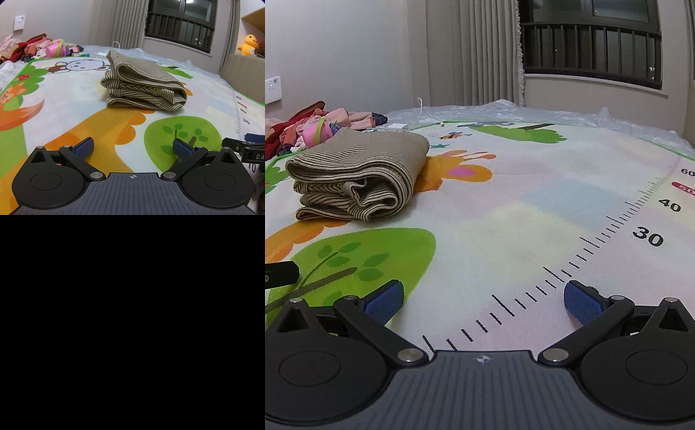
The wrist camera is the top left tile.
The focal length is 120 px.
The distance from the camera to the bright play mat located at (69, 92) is 24.1 cm.
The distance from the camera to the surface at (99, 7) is 148.5 cm.
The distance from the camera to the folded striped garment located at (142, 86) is 21.1 cm.
